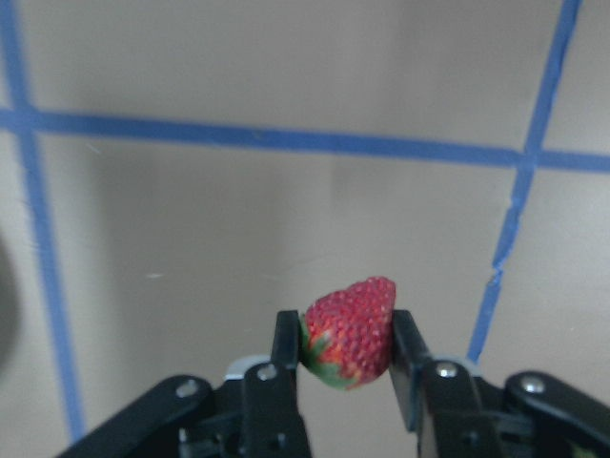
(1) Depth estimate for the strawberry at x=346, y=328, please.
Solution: Approximately 135 mm.
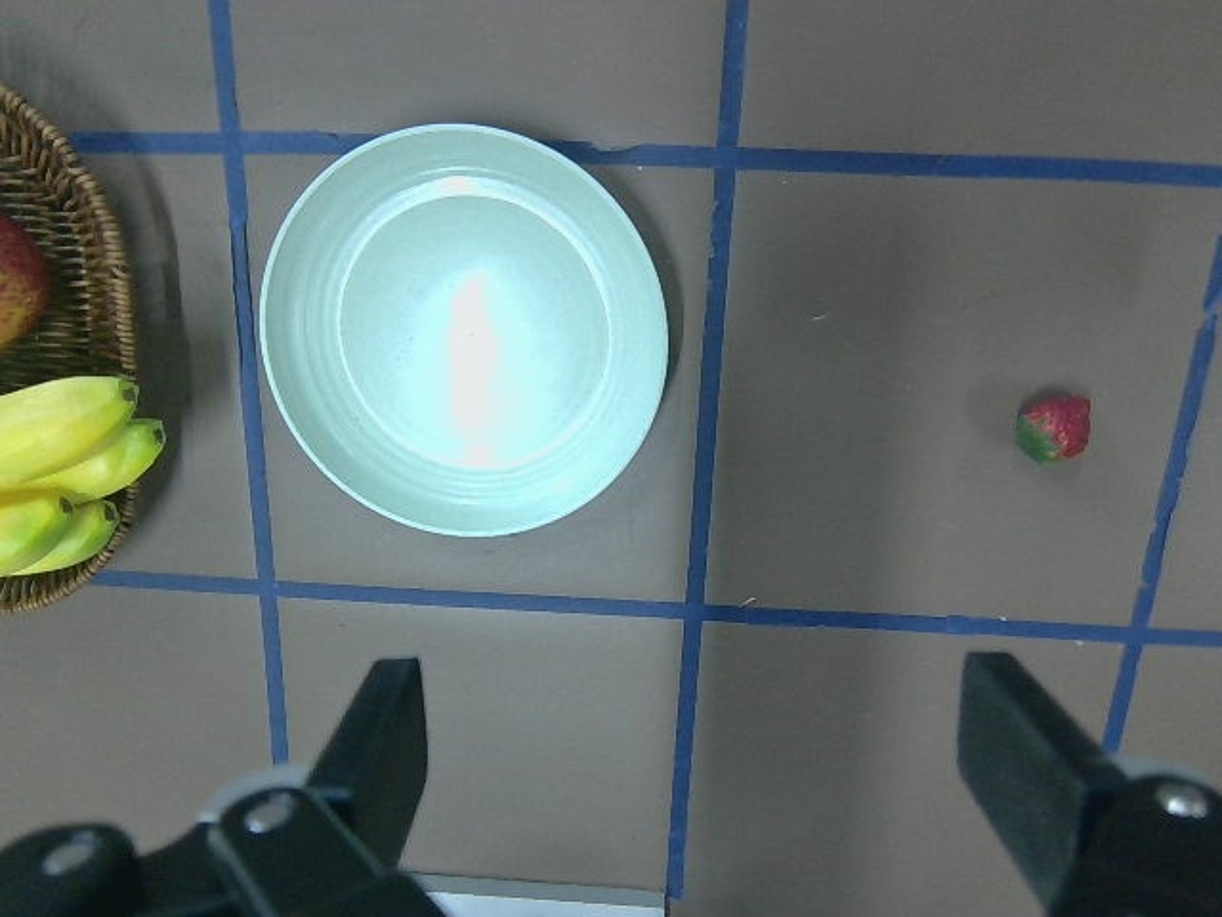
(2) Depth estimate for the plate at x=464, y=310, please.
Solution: Approximately 441 mm.
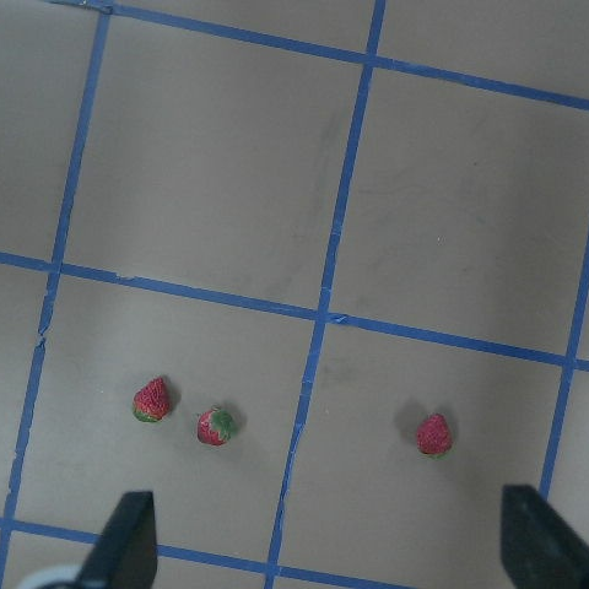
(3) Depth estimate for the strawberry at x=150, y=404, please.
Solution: Approximately 500 mm.
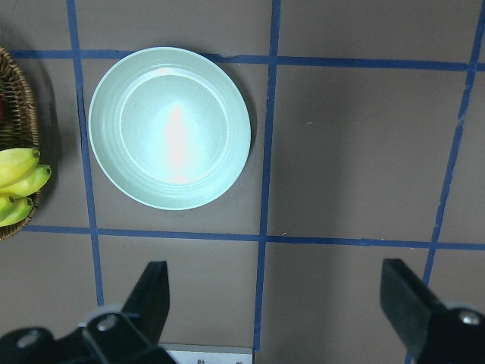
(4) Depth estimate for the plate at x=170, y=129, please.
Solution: Approximately 446 mm.
